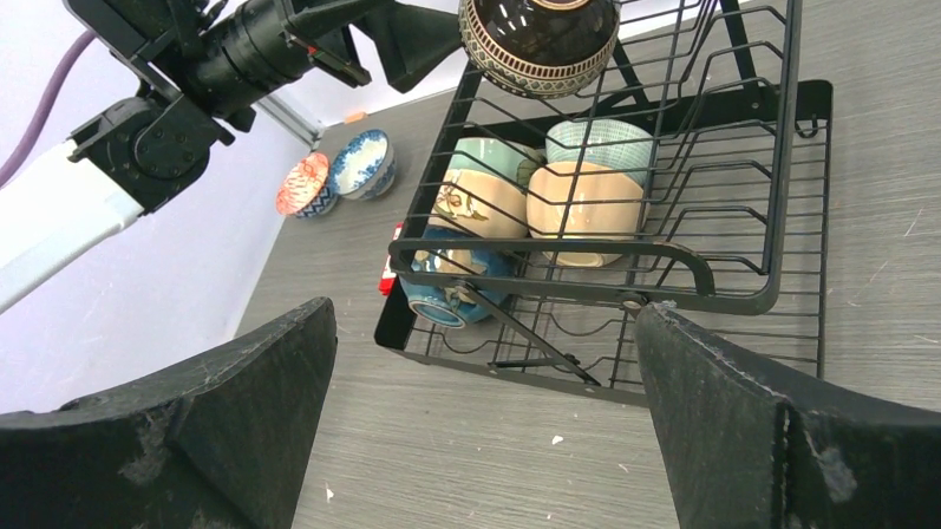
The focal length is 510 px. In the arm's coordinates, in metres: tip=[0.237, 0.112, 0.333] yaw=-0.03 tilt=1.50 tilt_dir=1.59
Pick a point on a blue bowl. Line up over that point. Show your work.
Blue bowl: at (443, 305)
Spot straight below the gripper: (713, 490)
Error right in the picture ~ -0.184 m
Error up in the picture ~ 0.161 m
Picture right, in the arm's axes = (cos(yaw), sin(yaw)) = (cos(-0.03), sin(-0.03)) = (1.000, -0.030)
Picture up, in the arm's axes = (-sin(yaw), cos(yaw)) = (0.030, 1.000)
Move = error right * picture right + error up * picture up = -0.184 * (1.000, -0.030) + 0.161 * (0.030, 1.000) = (-0.179, 0.167) m
Goal = tip + move = (0.237, 0.112) + (-0.179, 0.167) = (0.058, 0.279) m
Length of the move = sqrt((-0.179)**2 + 0.167**2) = 0.245 m
Lined up before moving (within 0.02 m)? 0.245 >= 0.02, so no
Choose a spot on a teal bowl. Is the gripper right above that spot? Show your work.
Teal bowl: at (620, 144)
Spot straight below the gripper: (713, 490)
Error right in the picture ~ 0.004 m
Error up in the picture ~ 0.270 m
Picture right, in the arm's axes = (cos(yaw), sin(yaw)) = (cos(-0.03), sin(-0.03)) = (1.000, -0.030)
Picture up, in the arm's axes = (-sin(yaw), cos(yaw)) = (0.030, 1.000)
Move = error right * picture right + error up * picture up = 0.004 * (1.000, -0.030) + 0.270 * (0.030, 1.000) = (0.012, 0.270) m
Goal = tip + move = (0.237, 0.112) + (0.012, 0.270) = (0.249, 0.382) m
Length of the move = sqrt(0.012**2 + 0.270**2) = 0.270 m
Lined up (within 0.02 m)? 0.270 >= 0.02, so no
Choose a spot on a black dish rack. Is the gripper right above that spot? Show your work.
Black dish rack: at (731, 222)
Spot straight below the gripper: (713, 490)
Error right in the picture ~ 0.069 m
Error up in the picture ~ 0.219 m
Picture right, in the arm's axes = (cos(yaw), sin(yaw)) = (cos(-0.03), sin(-0.03)) = (1.000, -0.030)
Picture up, in the arm's axes = (-sin(yaw), cos(yaw)) = (0.030, 1.000)
Move = error right * picture right + error up * picture up = 0.069 * (1.000, -0.030) + 0.219 * (0.030, 1.000) = (0.076, 0.217) m
Goal = tip + move = (0.237, 0.112) + (0.076, 0.217) = (0.313, 0.329) m
Length of the move = sqrt(0.076**2 + 0.217**2) = 0.230 m
Lined up (within 0.02 m)? 0.230 >= 0.02, so no
